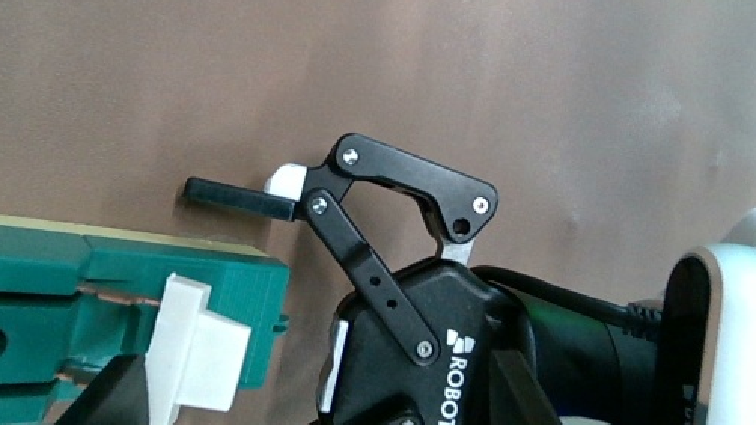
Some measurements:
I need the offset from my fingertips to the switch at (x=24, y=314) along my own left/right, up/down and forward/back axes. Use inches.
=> left 2.7, then up 0.9, then back 0.9
